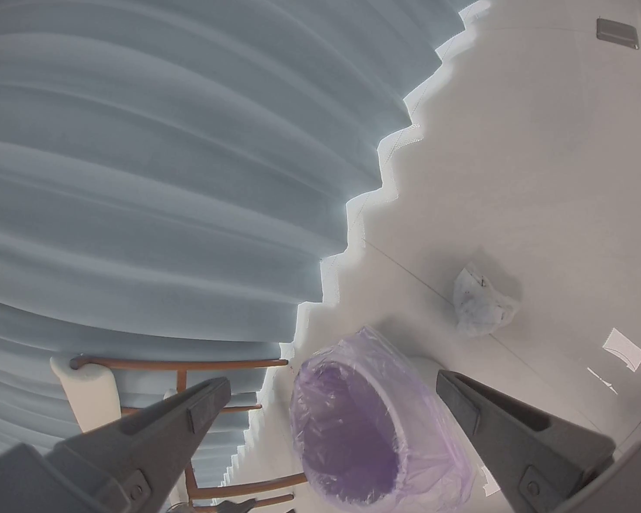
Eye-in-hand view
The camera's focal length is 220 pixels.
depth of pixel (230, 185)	46 cm
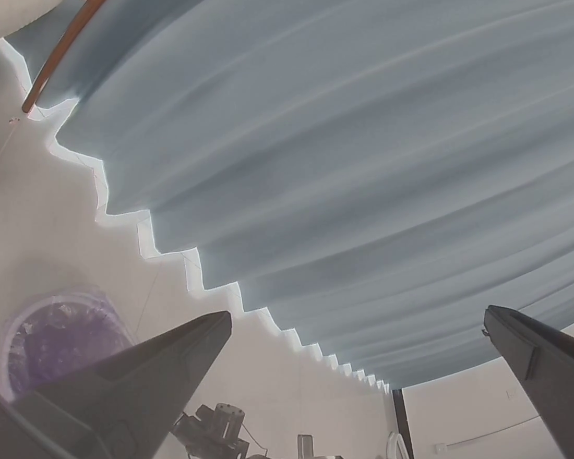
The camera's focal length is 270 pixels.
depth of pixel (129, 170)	62 cm
